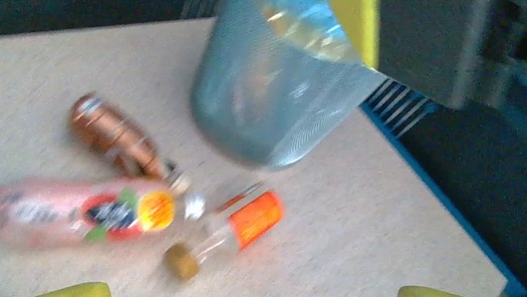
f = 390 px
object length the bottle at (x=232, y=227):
15.4 cm
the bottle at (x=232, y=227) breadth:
5.5 cm
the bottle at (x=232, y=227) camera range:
44.2 cm
